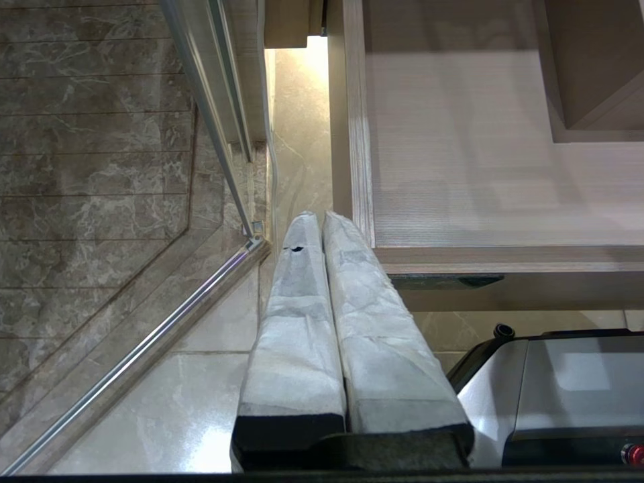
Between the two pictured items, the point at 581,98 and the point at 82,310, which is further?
the point at 82,310

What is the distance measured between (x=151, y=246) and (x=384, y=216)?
0.975ft

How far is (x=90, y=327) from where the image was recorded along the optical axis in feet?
1.61

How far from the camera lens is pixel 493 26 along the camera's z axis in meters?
0.43

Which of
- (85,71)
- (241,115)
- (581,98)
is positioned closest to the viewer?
(581,98)

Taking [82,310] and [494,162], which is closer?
[494,162]

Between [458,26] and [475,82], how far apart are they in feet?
0.19

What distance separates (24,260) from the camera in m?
0.50

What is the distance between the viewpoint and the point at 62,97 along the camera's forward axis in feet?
1.86

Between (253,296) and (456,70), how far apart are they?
12.77 inches

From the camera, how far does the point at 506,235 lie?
0.39 metres

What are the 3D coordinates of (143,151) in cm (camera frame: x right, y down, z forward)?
(-23.3, -11.6, 55.9)

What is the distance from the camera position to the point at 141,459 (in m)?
0.48

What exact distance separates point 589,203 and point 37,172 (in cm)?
60.5

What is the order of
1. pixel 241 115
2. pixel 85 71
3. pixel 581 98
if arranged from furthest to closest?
1. pixel 85 71
2. pixel 241 115
3. pixel 581 98

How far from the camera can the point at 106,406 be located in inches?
18.95

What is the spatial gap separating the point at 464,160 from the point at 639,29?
5.50 inches

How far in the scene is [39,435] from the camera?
45.6 centimetres

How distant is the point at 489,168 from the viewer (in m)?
0.40

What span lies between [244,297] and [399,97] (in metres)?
0.28

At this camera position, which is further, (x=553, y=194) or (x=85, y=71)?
(x=85, y=71)

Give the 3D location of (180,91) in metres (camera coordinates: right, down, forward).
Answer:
(-0.192, -0.202, 0.587)

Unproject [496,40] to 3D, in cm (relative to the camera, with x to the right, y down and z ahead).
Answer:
(15.8, -18.5, 42.9)
